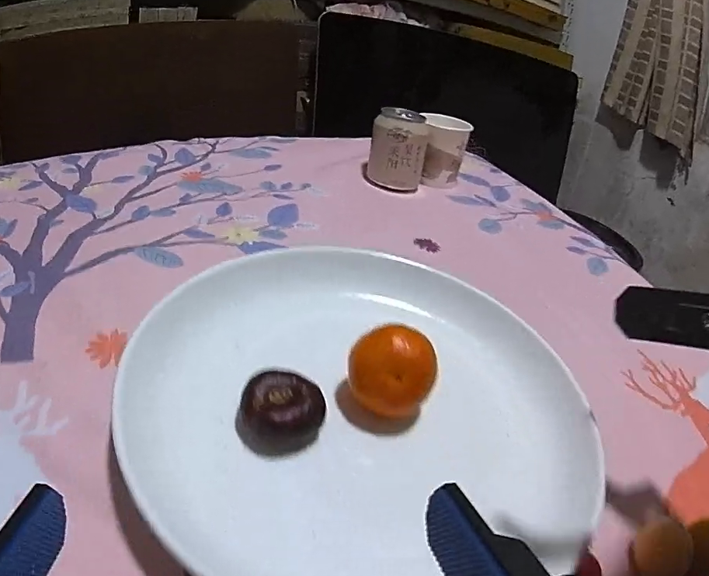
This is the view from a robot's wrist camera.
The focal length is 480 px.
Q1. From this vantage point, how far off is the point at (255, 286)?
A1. about 29.9 centimetres

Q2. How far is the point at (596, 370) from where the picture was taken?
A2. about 34.4 centimetres

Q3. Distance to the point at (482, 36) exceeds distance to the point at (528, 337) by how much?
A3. about 109.3 centimetres

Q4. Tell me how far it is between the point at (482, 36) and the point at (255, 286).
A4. about 147.0 centimetres

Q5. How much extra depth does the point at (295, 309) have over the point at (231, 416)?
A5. about 7.7 centimetres

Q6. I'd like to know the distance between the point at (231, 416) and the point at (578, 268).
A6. about 40.8 centimetres

